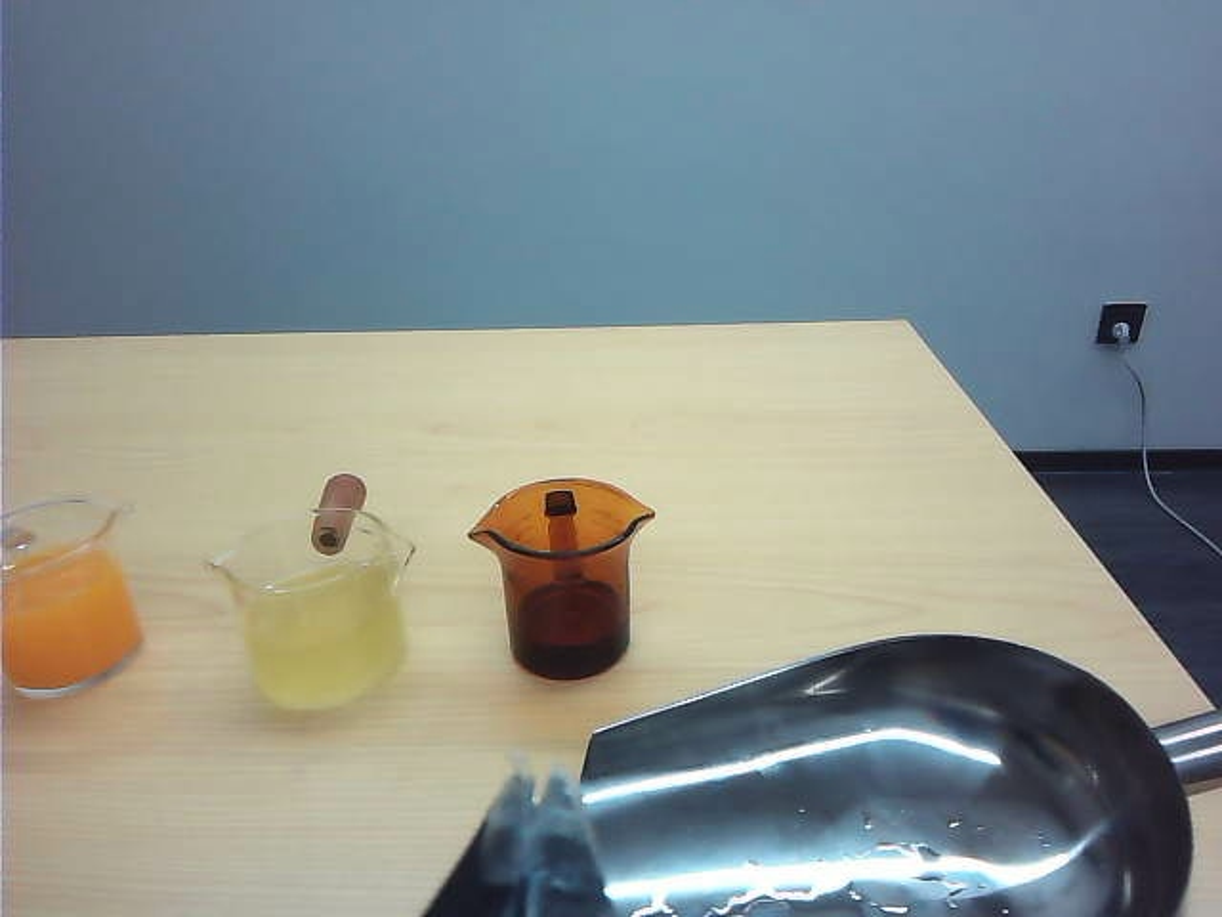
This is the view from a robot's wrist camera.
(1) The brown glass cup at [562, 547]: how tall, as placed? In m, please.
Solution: 0.062 m.
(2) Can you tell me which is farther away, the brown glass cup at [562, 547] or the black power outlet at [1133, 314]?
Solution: The black power outlet.
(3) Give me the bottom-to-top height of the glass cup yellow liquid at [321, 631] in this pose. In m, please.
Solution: 0.054 m.
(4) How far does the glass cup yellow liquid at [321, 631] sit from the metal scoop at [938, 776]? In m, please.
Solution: 0.218 m.
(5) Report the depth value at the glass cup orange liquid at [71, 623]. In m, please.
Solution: 0.335 m.
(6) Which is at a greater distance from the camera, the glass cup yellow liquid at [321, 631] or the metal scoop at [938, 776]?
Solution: The glass cup yellow liquid.
